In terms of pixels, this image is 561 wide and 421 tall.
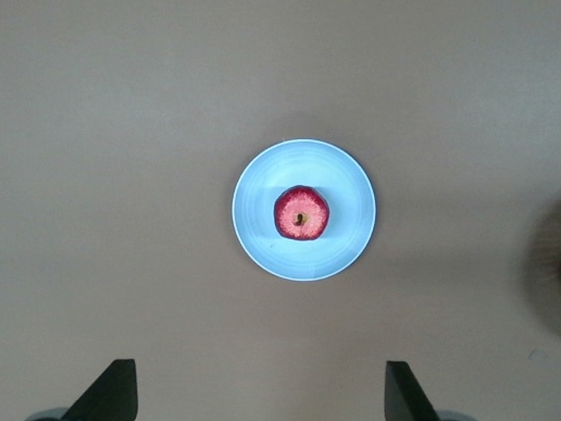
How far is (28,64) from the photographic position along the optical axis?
0.616 m

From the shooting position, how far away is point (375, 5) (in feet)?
1.855

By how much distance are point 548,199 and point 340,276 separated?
1.020ft

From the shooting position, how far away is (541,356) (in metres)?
0.615

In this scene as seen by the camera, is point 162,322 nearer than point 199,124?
No

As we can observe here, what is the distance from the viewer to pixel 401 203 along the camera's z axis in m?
0.600

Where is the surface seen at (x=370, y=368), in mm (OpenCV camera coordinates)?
(139, 245, 641)

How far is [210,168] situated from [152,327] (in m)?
0.270

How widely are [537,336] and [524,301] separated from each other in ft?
0.196

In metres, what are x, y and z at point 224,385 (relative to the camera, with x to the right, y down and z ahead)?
(-0.090, 0.281, 0.666)

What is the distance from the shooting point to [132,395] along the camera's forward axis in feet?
0.482

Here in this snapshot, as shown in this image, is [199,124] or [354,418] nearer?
[199,124]

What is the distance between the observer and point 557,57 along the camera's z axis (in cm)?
55.5

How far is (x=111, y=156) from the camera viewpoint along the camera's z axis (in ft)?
2.053

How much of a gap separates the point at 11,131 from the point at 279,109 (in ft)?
1.318

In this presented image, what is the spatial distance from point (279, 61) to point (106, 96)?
0.255 meters

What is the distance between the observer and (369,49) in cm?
57.4

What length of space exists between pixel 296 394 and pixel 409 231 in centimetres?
31.2

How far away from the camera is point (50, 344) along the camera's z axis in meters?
0.681

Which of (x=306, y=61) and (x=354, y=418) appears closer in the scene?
(x=306, y=61)

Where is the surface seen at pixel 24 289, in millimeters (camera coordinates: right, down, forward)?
(-409, 127, 670)
